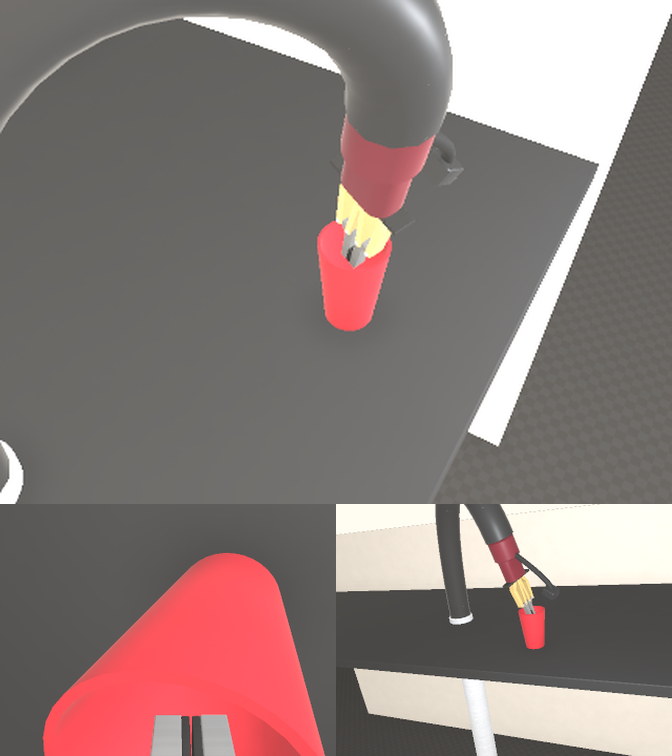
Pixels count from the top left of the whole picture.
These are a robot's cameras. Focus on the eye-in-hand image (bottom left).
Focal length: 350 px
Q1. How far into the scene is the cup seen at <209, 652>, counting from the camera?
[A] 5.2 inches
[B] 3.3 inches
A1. [B] 3.3 inches

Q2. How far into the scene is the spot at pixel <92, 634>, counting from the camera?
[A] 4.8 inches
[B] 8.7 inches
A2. [B] 8.7 inches

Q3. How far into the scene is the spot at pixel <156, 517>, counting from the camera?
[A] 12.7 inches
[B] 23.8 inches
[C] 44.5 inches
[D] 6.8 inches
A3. [D] 6.8 inches

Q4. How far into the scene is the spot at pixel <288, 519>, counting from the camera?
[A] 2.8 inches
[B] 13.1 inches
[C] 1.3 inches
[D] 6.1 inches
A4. [D] 6.1 inches

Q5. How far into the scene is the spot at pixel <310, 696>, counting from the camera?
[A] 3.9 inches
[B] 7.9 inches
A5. [B] 7.9 inches

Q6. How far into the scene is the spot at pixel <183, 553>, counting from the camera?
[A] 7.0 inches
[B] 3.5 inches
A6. [A] 7.0 inches

